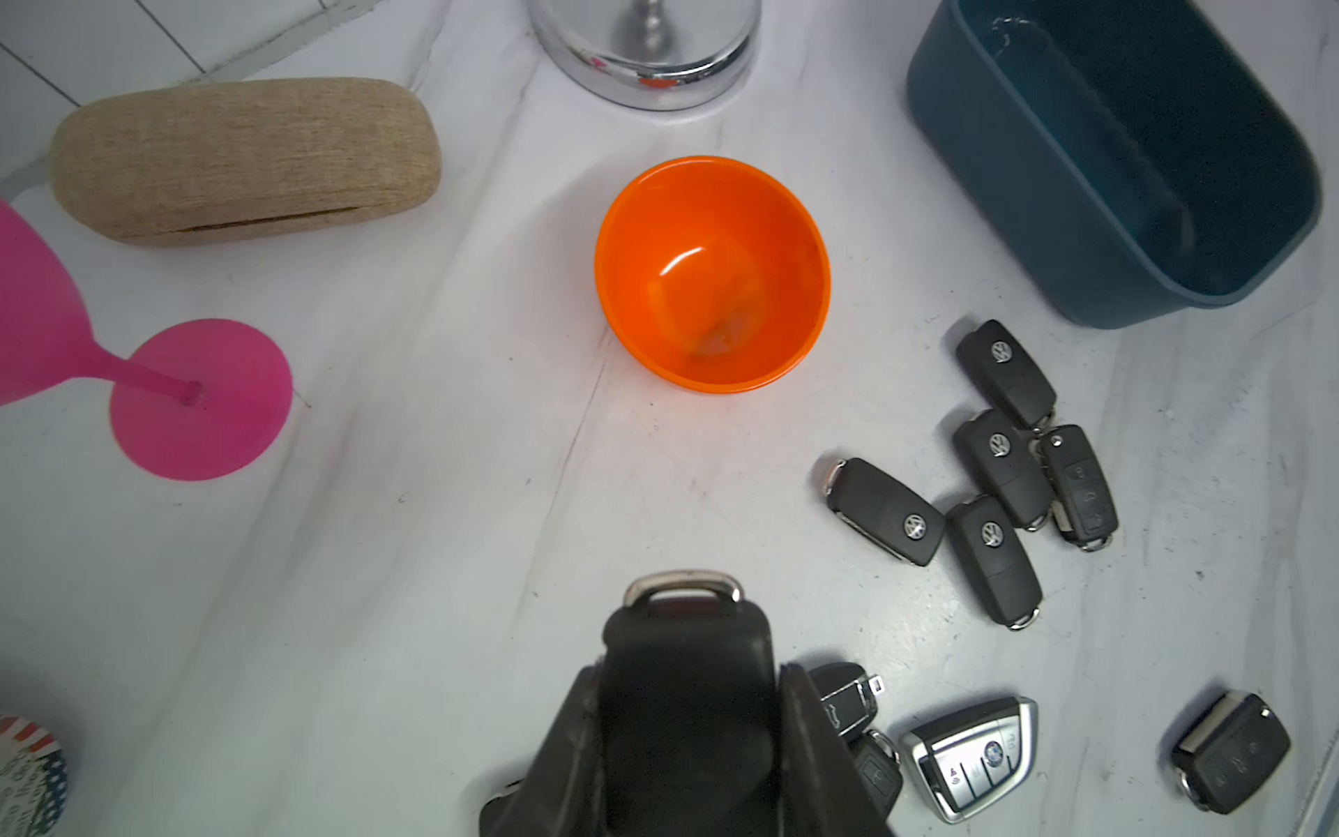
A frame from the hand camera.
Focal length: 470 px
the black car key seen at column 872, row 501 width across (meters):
0.033
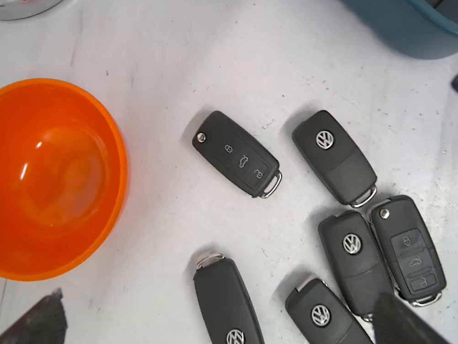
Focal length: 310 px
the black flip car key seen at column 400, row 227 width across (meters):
0.033
